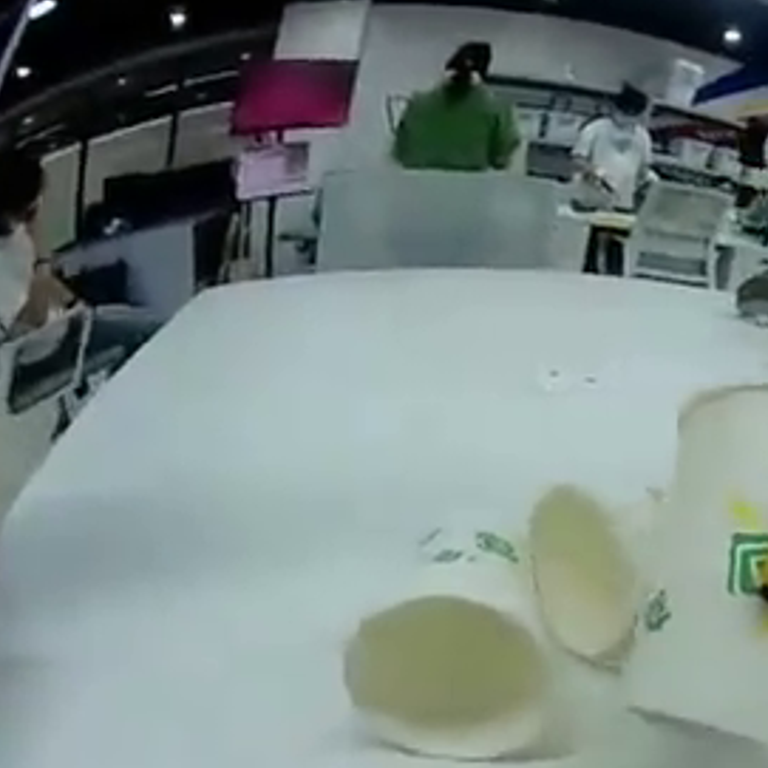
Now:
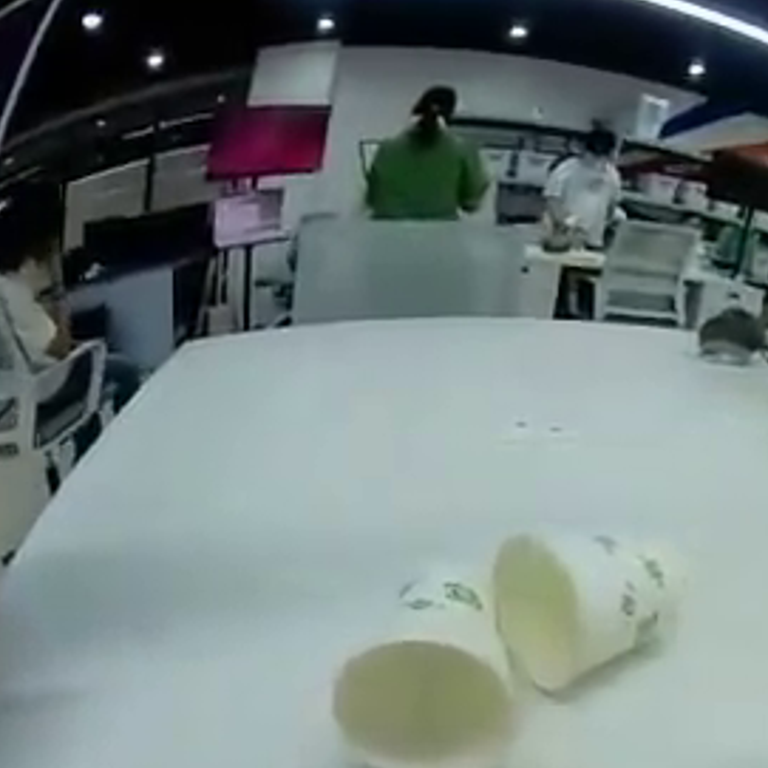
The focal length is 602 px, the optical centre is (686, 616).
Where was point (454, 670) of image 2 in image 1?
[484, 631]
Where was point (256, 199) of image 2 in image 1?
[281, 152]
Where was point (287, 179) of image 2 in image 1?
[313, 134]
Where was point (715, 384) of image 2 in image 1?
[753, 343]
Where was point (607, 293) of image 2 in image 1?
[637, 253]
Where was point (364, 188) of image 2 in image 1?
[392, 142]
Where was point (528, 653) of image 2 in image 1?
[565, 615]
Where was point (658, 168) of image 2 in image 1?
[691, 133]
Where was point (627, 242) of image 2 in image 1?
[657, 204]
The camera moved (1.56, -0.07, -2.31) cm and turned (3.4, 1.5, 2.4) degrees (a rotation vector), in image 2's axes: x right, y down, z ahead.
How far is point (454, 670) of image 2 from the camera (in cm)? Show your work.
In image 1: (484, 631)
Lens distortion: too large to triangulate
Depth by eye ≈ 20.2 cm
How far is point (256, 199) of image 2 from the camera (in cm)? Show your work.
In image 1: (281, 152)
Lens distortion: too large to triangulate
Depth by eye ≈ 162.0 cm
